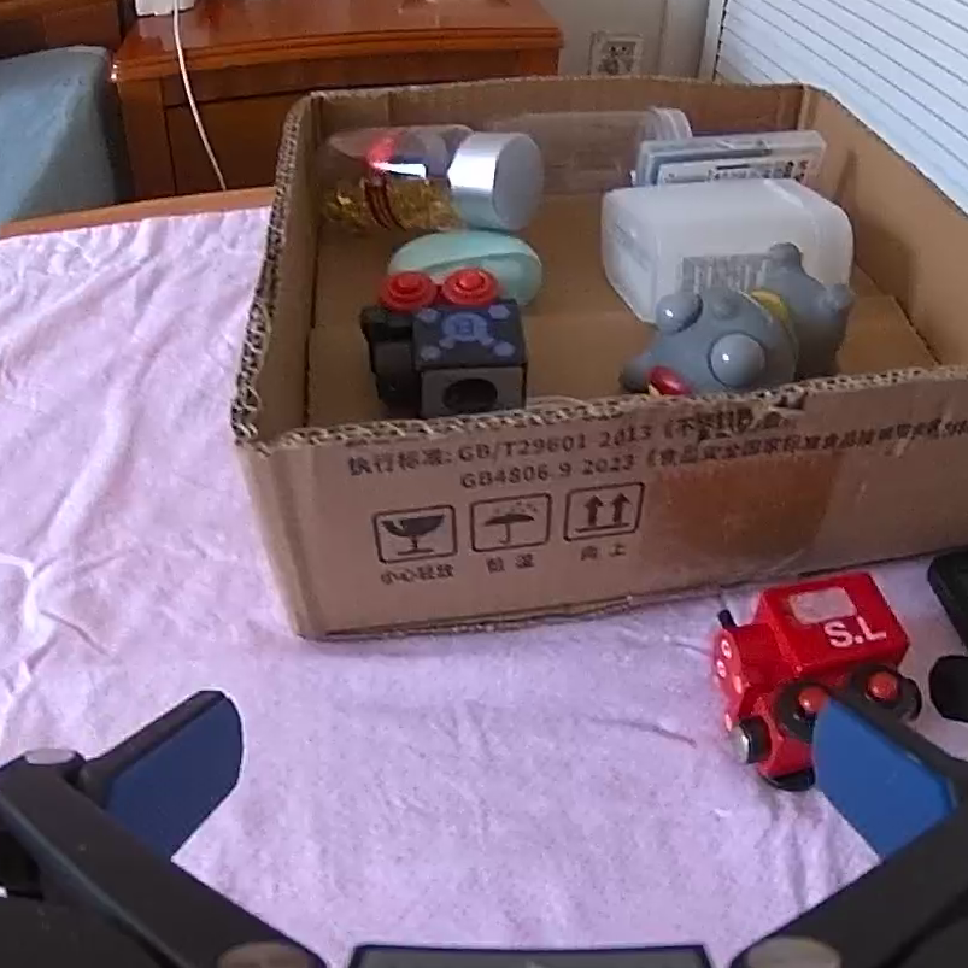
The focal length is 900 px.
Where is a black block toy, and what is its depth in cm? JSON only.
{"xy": [449, 344], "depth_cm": 27.9}
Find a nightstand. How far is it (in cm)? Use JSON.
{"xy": [253, 56], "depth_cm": 80.6}
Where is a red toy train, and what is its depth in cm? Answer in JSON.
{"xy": [823, 627], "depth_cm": 22.9}
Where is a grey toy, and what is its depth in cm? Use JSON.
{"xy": [776, 333], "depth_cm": 27.6}
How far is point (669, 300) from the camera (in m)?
0.288
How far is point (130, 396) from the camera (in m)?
0.323
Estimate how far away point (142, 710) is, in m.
0.232
